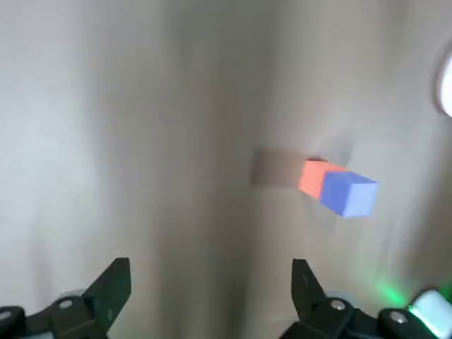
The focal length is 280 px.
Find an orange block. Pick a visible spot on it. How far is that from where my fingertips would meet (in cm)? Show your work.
Where the fingertips would meet: at (212, 262), depth ≈ 15.6 cm
Orange block: at (314, 169), depth ≈ 51.1 cm
Ahead = object depth − fingertip depth = 51.1 − 15.6 = 35.5 cm
Right of the fingertips ≈ 17.1 cm
Down from the fingertips ≈ -5.9 cm
Total distance = √(ahead² + right² + down²) = √(35.5² + 17.1² + (-5.9)²) = 39.8 cm
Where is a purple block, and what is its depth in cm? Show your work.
Pixel: (349, 193)
Edge pixels: (323, 189), (375, 200)
Span in the image = √((375 − 323)² + (200 − 189)²) = 53 px
Real span ≈ 8.6 cm
Depth = focal length × real span ÷ span in the image = 280 × 8.6 ÷ 53 = 45.4 cm
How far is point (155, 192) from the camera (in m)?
0.44
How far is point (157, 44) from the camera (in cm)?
37.0
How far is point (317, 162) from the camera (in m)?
0.53
